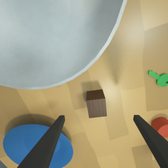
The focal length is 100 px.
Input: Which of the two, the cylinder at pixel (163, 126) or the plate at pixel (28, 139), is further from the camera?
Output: plate
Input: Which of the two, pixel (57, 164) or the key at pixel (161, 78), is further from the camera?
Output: pixel (57, 164)
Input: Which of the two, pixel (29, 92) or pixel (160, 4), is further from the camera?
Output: pixel (29, 92)
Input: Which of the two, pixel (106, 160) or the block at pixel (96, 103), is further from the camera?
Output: pixel (106, 160)
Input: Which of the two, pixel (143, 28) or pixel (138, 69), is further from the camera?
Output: pixel (138, 69)
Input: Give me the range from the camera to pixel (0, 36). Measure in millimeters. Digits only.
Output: 135
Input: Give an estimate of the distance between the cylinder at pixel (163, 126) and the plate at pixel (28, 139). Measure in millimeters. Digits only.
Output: 284
